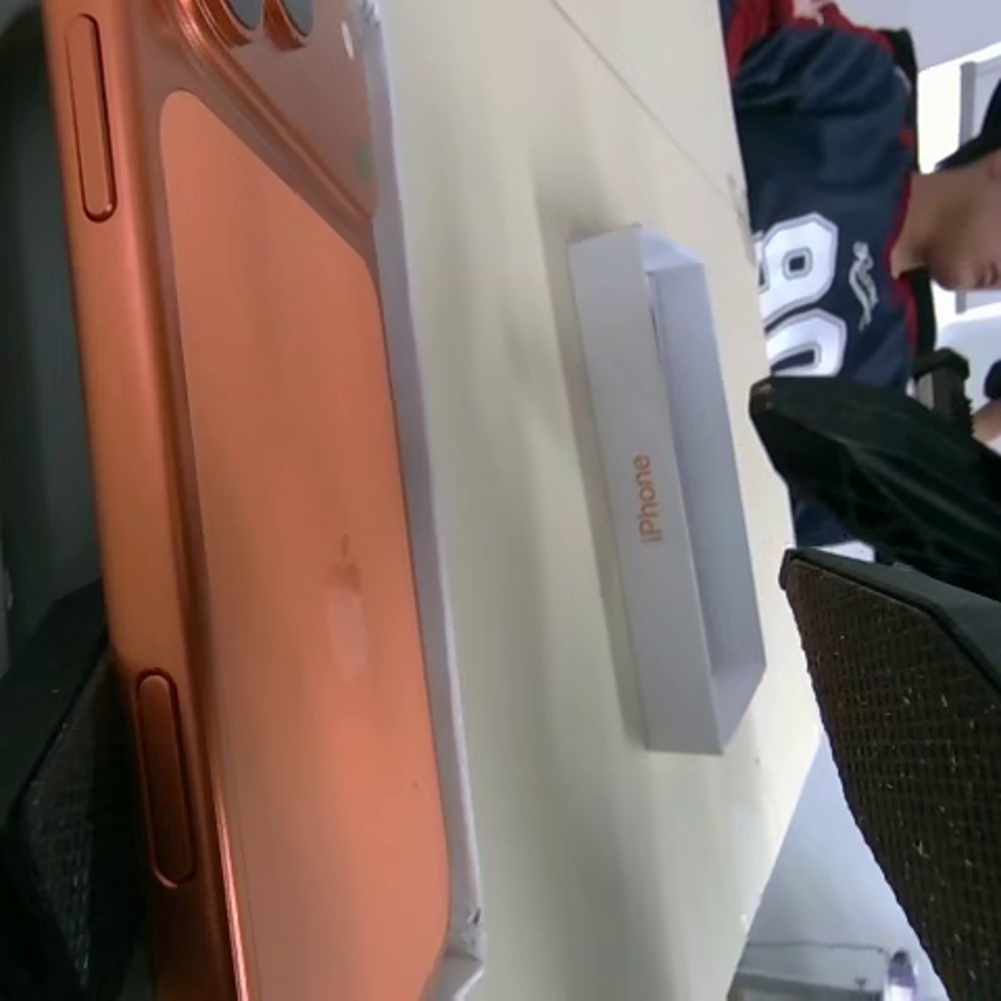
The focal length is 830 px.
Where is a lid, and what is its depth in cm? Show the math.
Position in the image: (680, 524)
Endpoints: (630, 228), (714, 753)
Apparent size = √((714 - 630)² + (753 - 228)²) = 532 px
Real size ≈ 18.7 cm
Distance from the camera = focal length · real size / apparent size = 830 · 18.7 / 532 = 29.2 cm
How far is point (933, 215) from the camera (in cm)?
95.3
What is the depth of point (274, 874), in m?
0.079
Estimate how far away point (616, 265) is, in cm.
28.5
